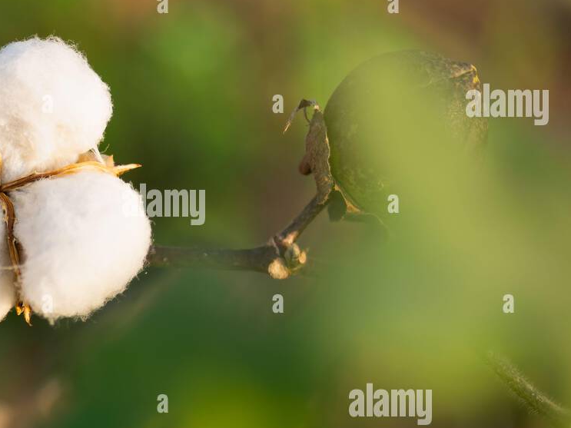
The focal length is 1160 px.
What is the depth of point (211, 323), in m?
0.266
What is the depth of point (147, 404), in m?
0.253
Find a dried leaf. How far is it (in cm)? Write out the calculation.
Position in the image: (317, 156)
Endpoints: (313, 111), (322, 200)
Span in pixels = √((322 − 313)² + (200 − 111)²) = 89 px
True span ≈ 2.1 cm
Distance from the camera = focal length × true span ÷ span in pixels = 1160 × 2.1 ÷ 89 = 27.4 cm
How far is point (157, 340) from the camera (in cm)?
26.5
